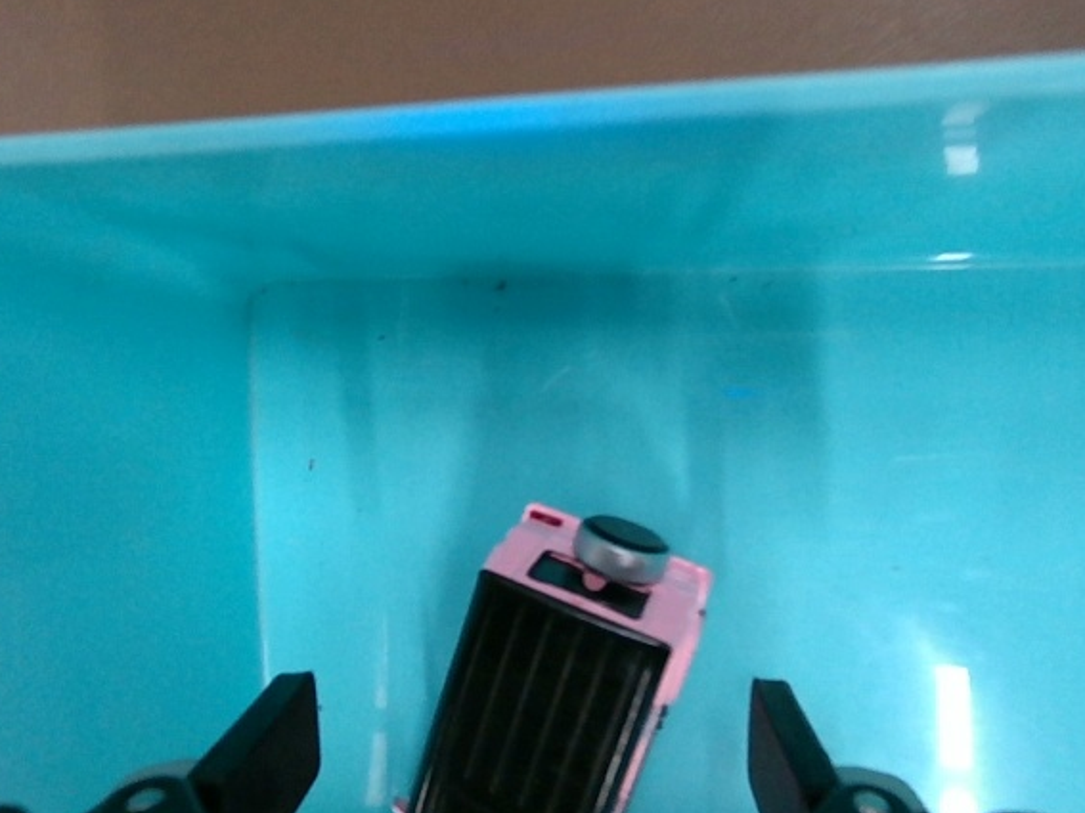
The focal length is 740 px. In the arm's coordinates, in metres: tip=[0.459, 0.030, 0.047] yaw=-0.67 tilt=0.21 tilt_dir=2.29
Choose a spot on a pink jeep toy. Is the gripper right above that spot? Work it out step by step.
Pink jeep toy: pixel (555, 720)
Going straight down, the gripper lands at: (539, 695)
Gap right in the image ≈ 0.004 m
Gap up in the image ≈ -0.003 m
Image right, in the arm's axes = (cos(yaw), sin(yaw)) = (cos(-0.67), sin(-0.67)) = (0.784, -0.621)
Image up, in the arm's axes = (-sin(yaw), cos(yaw)) = (0.621, 0.784)
Move = gap right × image right + gap up × image up = 0.004 × (0.784, -0.621) + (-0.003) × (0.621, 0.784) = (0.001, -0.005) m
New position = tip + move = (0.459, 0.030) + (0.001, -0.005) = (0.460, 0.025) m
Distance to move = √(0.001² + (-0.005)²) = 0.005 m
Lined up (within 0.02 m)? 0.005 < 0.02, so yes
